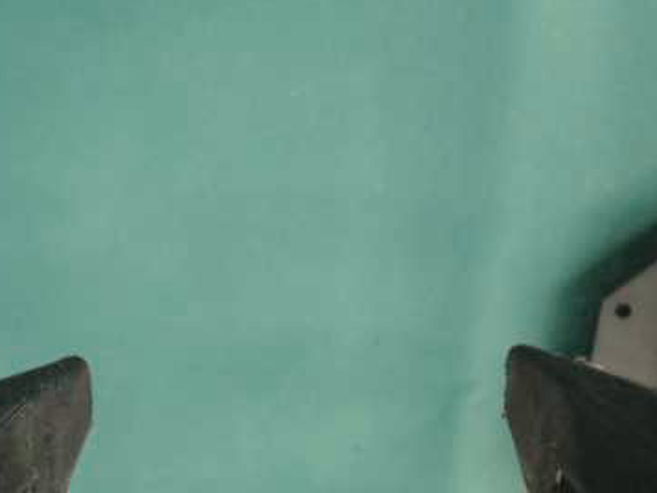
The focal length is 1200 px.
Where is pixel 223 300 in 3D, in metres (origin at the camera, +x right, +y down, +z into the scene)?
(-0.033, 0.017, 0.376)

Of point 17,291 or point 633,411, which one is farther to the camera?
point 17,291

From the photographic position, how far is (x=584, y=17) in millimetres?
354

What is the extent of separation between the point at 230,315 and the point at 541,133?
0.364 feet

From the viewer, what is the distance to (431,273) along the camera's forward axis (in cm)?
37.6

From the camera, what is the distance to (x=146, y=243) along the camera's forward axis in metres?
0.369

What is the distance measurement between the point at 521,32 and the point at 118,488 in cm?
19.7

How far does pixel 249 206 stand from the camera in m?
0.367

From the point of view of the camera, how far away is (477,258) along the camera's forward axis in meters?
0.375

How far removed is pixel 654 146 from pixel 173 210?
0.482 ft

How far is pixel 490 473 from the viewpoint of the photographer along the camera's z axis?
1.317 ft

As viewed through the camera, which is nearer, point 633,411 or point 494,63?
point 633,411

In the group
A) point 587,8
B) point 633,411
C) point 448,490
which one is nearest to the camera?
point 633,411

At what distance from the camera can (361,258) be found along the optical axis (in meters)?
0.374

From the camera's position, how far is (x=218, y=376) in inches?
15.16

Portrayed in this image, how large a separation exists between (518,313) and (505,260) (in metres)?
0.019

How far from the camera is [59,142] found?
358 millimetres

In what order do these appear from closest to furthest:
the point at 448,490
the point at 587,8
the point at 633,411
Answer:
the point at 633,411
the point at 587,8
the point at 448,490

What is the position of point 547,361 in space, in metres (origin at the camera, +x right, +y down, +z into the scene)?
(0.027, 0.014, 0.149)

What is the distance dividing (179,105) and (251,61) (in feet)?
0.082

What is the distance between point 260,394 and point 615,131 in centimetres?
13.8

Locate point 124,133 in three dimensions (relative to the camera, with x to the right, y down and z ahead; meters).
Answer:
(-0.061, -0.034, 0.358)
